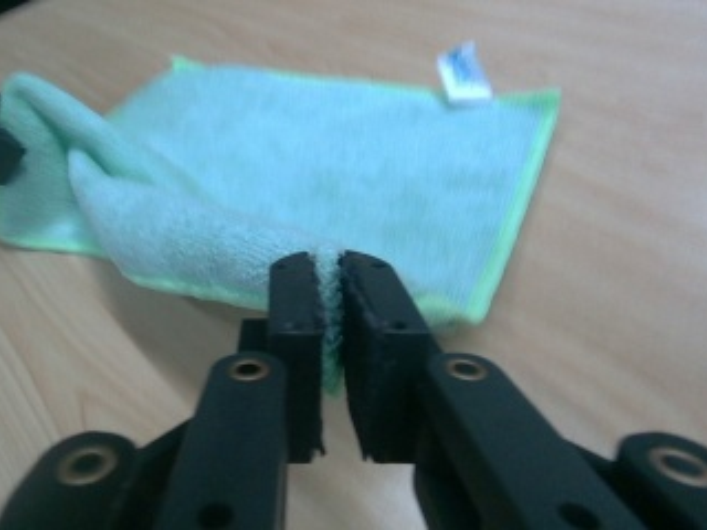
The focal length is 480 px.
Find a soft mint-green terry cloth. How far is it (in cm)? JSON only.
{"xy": [250, 164], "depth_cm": 25.4}
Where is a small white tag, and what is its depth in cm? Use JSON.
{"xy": [467, 87], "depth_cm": 26.9}
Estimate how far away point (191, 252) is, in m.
0.153
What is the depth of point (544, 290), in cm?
18.2
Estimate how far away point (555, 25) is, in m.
0.301
